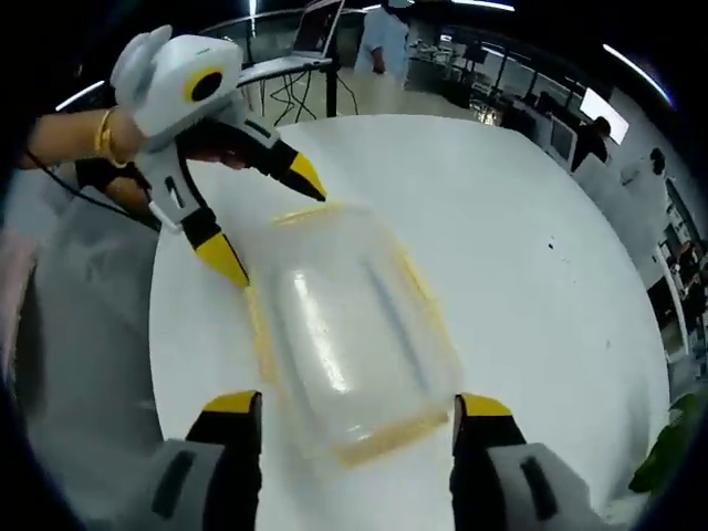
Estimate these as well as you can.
Input: Between point (415, 87) and point (330, 360), which is further from where the shot was taken? Format: JSON
Output: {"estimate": "point (415, 87)"}
Input: please estimate depth for point (409, 94)
(in cm) Format: JSON
Output: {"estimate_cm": 289}
Input: How far away does point (208, 121) sit from the point where this was shot in cm? Format: JSON
Output: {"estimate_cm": 12}
Input: Depth reading at point (268, 434) in cm? Format: JSON
Output: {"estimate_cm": 15}
